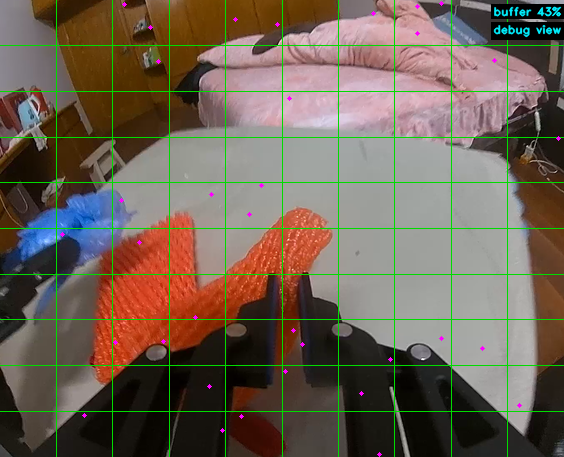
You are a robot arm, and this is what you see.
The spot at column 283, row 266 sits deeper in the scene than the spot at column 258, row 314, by 44 millimetres.
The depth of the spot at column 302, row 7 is 2268 millimetres.
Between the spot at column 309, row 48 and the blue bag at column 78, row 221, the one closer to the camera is the blue bag at column 78, row 221.
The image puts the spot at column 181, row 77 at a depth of 2385 millimetres.
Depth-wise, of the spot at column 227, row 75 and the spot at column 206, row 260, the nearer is the spot at column 206, row 260.
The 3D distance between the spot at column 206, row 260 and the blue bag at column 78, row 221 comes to 111 millimetres.
